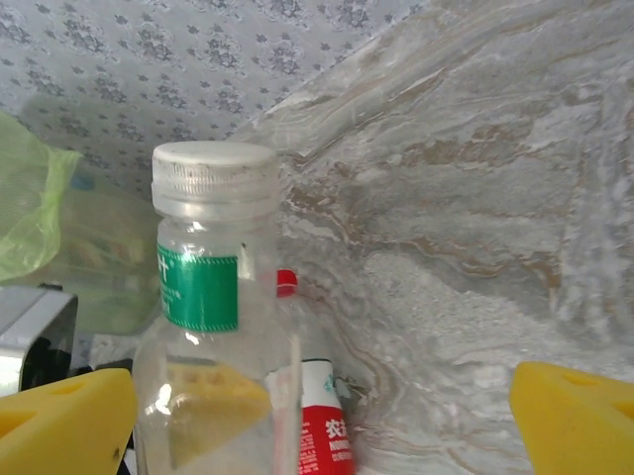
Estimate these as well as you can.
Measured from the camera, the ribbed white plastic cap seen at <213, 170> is 11 centimeters away.
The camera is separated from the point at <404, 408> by 31 centimeters.
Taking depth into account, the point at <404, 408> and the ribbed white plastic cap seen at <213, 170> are 27 centimeters apart.
